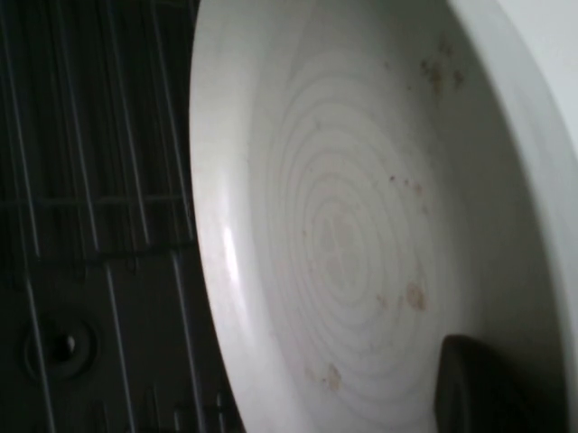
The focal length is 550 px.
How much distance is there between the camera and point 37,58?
0.312 metres

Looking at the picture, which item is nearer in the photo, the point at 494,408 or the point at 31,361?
the point at 494,408

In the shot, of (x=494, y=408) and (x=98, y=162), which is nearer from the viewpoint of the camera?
(x=494, y=408)

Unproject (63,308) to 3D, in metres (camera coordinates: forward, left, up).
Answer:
(0.304, 0.123, -0.045)

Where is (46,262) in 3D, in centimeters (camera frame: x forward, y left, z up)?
(30.1, 13.1, -1.8)

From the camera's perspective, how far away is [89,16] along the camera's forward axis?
33.9 cm

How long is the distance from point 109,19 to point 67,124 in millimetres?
78

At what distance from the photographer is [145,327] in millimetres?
340

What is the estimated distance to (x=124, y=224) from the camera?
336 mm

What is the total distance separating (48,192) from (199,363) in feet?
0.477

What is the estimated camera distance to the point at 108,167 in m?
0.335

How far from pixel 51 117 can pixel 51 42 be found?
0.045 m

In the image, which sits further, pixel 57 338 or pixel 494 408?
pixel 57 338

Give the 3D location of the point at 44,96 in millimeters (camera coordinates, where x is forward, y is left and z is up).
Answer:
(313, 137, 75)

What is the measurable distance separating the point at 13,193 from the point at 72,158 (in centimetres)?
4.0

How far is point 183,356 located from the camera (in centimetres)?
35.8

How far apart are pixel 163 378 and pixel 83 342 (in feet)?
0.195

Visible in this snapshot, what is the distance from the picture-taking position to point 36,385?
11.46 inches

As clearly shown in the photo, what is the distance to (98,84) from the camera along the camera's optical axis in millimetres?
338

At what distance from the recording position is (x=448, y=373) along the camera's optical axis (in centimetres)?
10.8
